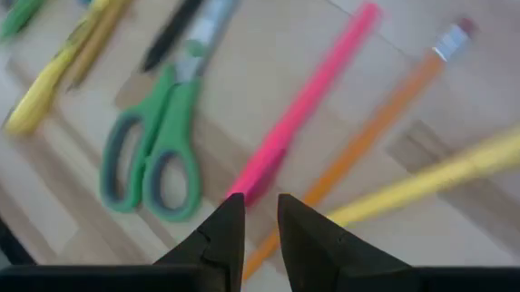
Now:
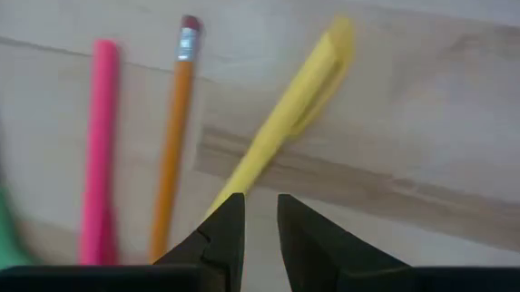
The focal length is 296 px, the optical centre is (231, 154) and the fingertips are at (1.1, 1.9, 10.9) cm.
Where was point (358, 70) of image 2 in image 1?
out of view
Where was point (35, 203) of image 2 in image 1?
[221, 109]
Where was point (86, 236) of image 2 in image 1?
[255, 162]
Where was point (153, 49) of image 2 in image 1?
[411, 31]
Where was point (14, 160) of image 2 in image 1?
[225, 65]
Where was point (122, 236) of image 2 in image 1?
[281, 175]
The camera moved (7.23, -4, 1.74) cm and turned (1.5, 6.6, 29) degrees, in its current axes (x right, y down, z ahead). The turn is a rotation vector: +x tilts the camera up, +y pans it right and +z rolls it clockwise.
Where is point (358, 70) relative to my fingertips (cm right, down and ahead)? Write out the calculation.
Same point in image 1: out of view, so can't triangulate
Estimated depth ≈ 12.9 cm
Right of the camera = (x - centre x) × depth / focal length = (358 - 231) × 12.9 / 296 = 5.5 cm
Down from the camera = (y - centre y) × depth / focal length = (70 - 154) × 12.9 / 296 = -3.7 cm
Offset = (right, down, depth) - fingertips = (5.5, -3.7, 12.9) - (1.1, 1.9, 10.9) = (4.4, -5.6, 2.0) cm
Between the fingers? no
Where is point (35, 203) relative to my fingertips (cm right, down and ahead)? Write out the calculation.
Same point in image 1: (221, 109)
Lens distortion: small
Without the rotation = (221, 109) rotated by (-1.5, -6.6, -29) degrees = (169, 135)
Disparity in x = 169 - 35 = 134 px
Pixels from centre = 169 - 231 = -62 px
Depth = (focal length × move right - pixels from centre × move ahead) / disparity = (296 × 7.23 - (-62) × 1.74) / 134 = (2140.08 - (-107.88)) / 134 = 2247.96 / 134 = 16.8 cm
Right of the camera ≈ -11.3 cm
Down from the camera ≈ 2.8 cm
Offset = (right, down, depth) - fingertips = (-11.3, 2.8, 16.8) - (1.1, 1.9, 10.9) = (-12.4, 0.9, 5.9) cm
Between the fingers? no
